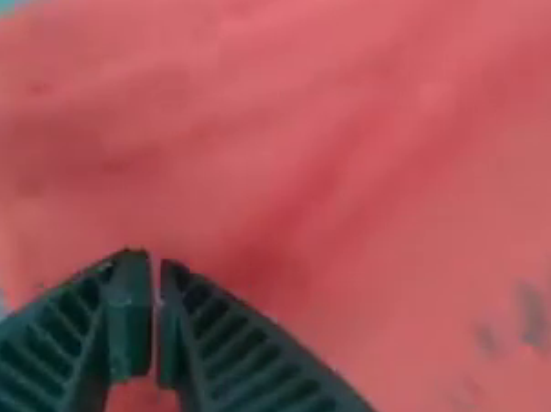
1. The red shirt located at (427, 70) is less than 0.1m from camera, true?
no
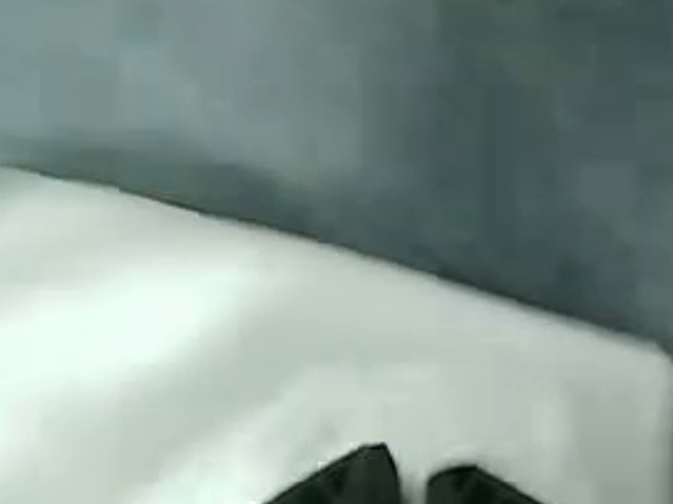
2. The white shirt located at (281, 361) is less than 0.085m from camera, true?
no
